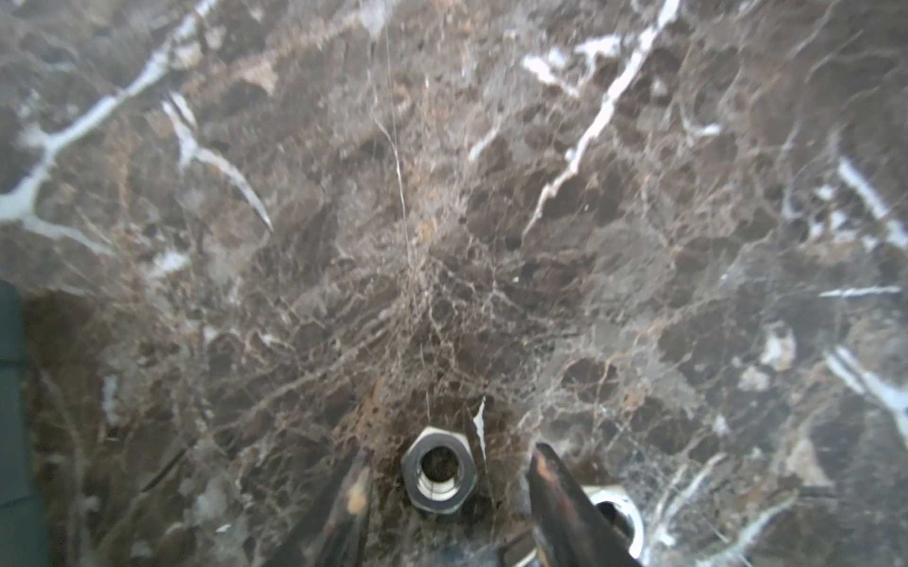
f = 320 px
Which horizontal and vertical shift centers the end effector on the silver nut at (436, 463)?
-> 0.5 cm left, 1.2 cm down.
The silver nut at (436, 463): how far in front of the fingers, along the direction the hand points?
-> 0.7 cm.
